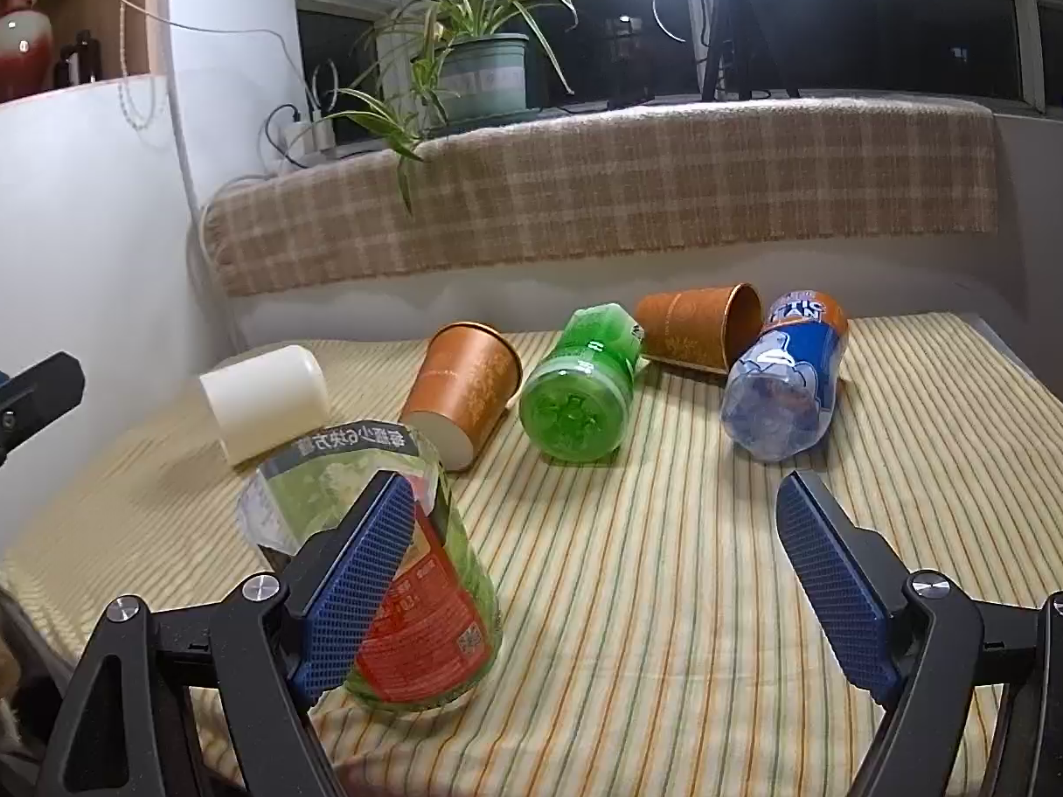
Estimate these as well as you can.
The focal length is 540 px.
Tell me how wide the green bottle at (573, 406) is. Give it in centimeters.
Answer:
Just about 5.7 centimeters.
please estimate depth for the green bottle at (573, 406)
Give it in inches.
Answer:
I'd estimate 12.0 inches.
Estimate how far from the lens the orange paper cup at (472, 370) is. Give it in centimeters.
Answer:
That's 33.2 centimeters.
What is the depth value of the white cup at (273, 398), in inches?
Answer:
13.8 inches from the camera.
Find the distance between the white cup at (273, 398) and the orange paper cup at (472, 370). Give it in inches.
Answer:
They're about 6.6 inches apart.
